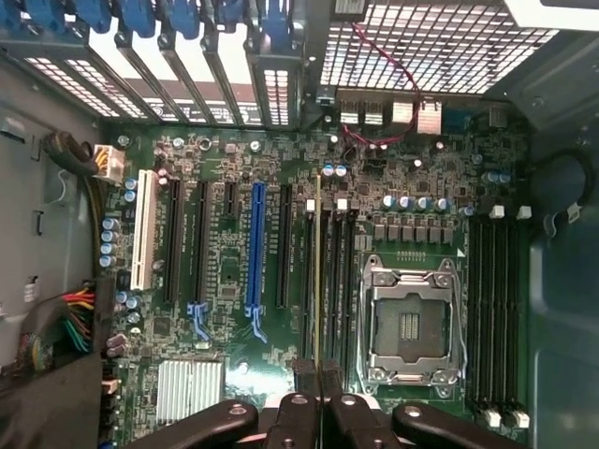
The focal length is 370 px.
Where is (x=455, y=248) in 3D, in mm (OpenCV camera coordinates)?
(119, 15, 278)

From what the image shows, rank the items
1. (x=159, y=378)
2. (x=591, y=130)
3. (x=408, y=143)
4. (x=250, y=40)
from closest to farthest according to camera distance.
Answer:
(x=250, y=40) → (x=591, y=130) → (x=159, y=378) → (x=408, y=143)

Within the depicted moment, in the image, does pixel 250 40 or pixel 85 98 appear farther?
pixel 85 98

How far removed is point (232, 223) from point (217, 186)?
30mm

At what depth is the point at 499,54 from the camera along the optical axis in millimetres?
199

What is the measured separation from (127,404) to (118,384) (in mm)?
16

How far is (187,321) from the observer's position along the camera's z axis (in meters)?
0.271

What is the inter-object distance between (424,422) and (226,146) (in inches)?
9.36

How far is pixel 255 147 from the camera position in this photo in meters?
0.280

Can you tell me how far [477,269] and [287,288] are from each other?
0.143 metres

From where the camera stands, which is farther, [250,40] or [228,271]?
[228,271]

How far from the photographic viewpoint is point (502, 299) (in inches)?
10.79

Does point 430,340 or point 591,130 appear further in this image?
point 430,340

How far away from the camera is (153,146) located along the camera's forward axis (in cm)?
27.9

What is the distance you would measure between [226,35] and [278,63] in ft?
0.089

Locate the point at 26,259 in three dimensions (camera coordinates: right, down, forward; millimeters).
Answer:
(-156, 18, 208)

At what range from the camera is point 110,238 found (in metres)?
0.265

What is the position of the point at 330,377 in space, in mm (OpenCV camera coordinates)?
(10, 49, 120)

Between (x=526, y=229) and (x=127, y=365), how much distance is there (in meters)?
0.316

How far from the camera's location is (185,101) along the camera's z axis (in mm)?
235

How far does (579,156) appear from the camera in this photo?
23.0 cm

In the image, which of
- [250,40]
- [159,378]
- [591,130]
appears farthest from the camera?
[159,378]

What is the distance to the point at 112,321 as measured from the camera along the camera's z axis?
26.8 cm
